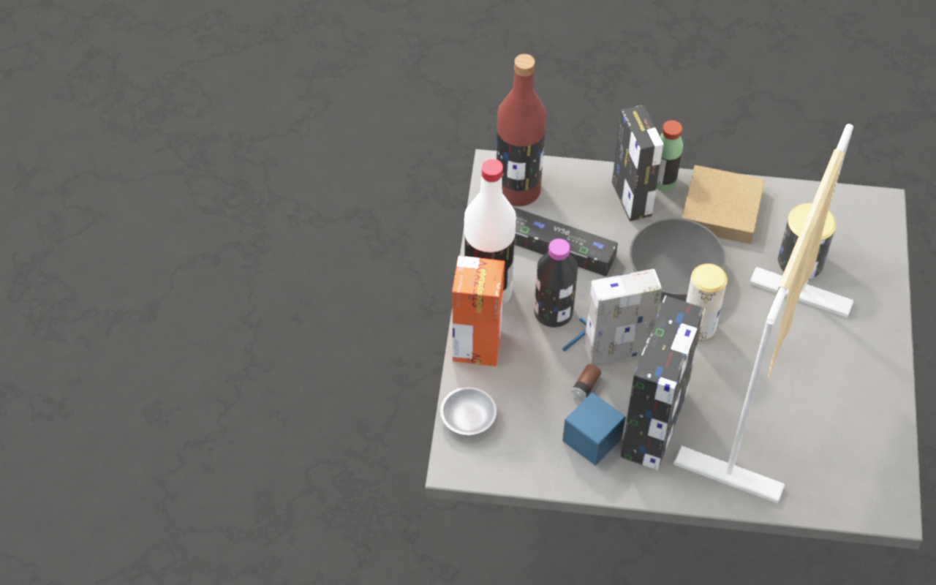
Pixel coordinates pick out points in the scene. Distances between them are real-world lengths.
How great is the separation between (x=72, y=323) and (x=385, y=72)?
945 mm

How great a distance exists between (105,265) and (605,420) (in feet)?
4.833

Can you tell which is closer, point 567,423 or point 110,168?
point 567,423

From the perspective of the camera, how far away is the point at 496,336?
2483 mm

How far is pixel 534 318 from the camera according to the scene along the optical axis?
2.604m

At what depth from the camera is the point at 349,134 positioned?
3731 millimetres

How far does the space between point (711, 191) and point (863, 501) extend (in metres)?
0.584

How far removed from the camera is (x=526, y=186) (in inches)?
106.16

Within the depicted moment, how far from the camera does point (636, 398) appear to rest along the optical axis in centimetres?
231.9

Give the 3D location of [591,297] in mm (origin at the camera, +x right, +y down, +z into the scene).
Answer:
(183, 7, 2457)

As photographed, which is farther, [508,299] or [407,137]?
[407,137]

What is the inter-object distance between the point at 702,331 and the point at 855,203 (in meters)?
0.394

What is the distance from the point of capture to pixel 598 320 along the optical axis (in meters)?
2.458

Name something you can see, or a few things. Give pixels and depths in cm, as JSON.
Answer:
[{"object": "battery", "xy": [586, 382], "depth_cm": 250.5}, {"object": "bowl", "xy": [675, 252], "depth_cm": 267.7}]

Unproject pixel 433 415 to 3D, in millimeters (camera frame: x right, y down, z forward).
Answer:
(-69, 244, 3298)

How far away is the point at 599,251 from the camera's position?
263.7cm

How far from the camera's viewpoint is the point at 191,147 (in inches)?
145.83

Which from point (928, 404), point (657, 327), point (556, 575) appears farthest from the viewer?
point (928, 404)
